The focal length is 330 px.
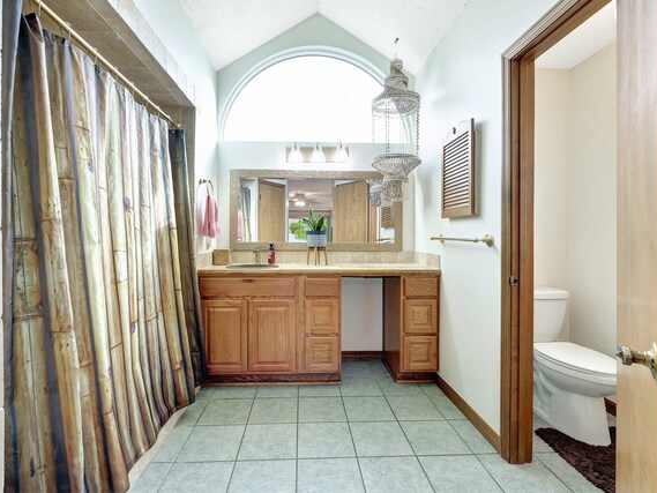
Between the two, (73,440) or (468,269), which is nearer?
(73,440)

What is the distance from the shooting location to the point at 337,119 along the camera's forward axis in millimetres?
3076

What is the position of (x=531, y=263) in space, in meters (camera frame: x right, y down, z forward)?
(0.98, 0.08, 1.65)

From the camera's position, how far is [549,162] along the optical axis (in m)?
2.55

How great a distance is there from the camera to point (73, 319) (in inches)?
44.5

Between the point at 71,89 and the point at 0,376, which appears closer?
the point at 0,376

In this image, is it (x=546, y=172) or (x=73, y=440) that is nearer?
(x=73, y=440)

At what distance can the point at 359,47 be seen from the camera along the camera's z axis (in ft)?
9.85

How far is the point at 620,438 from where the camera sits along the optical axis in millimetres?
841

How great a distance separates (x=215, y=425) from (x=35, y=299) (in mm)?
1299

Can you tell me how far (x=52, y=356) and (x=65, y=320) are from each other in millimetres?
119

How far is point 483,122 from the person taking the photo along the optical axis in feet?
6.19

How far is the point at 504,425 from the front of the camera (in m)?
1.69

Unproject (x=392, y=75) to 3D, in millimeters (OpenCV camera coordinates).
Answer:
(457, -1242, 2430)

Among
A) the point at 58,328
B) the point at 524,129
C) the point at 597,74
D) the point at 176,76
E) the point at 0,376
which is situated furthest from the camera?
the point at 597,74

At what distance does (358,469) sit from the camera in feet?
5.21

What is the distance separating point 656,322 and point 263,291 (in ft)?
6.72

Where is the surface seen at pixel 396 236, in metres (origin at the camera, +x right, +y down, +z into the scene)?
(0.63, -0.10, 3.12)

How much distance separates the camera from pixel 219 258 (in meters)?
2.91

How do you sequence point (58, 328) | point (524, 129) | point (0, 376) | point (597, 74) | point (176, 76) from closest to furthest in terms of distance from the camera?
1. point (0, 376)
2. point (58, 328)
3. point (524, 129)
4. point (176, 76)
5. point (597, 74)

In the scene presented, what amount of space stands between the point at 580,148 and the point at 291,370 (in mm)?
2648

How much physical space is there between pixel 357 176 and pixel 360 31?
120 centimetres

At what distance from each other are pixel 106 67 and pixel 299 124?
1692 mm
